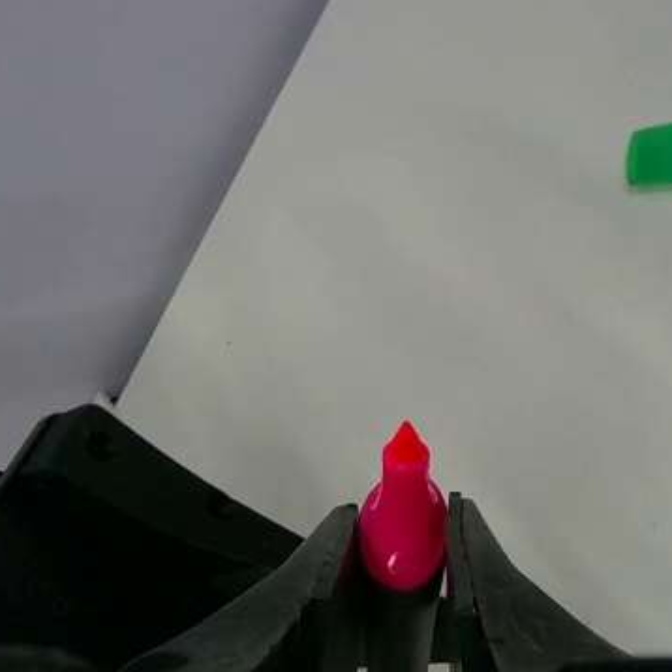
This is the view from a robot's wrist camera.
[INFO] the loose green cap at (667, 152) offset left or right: 10.3 centimetres to the right
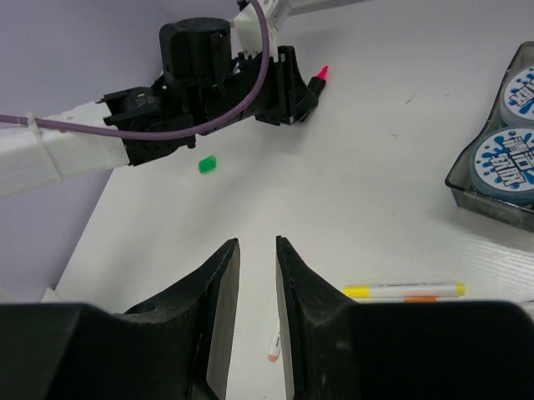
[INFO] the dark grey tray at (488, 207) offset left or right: 20.9 centimetres to the right
